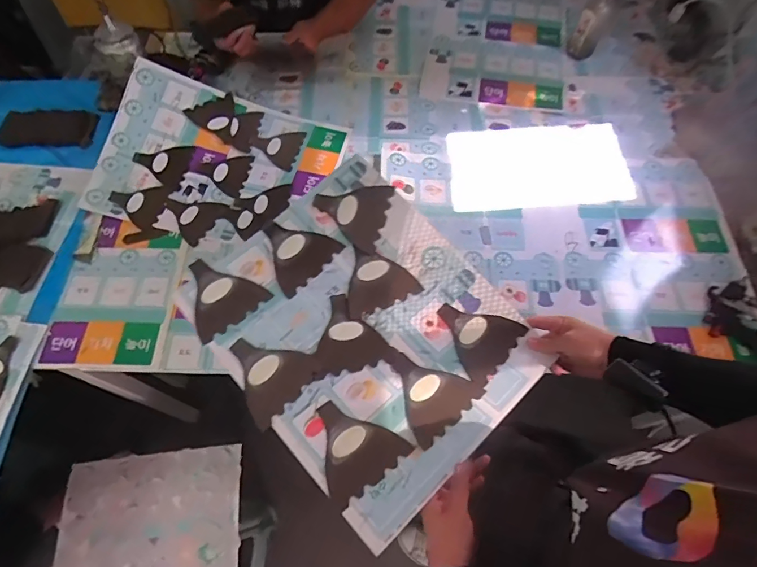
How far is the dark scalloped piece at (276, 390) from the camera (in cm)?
62.5
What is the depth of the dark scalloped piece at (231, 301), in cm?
65.8
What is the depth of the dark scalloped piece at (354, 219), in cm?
69.1
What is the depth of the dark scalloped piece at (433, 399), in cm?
62.1
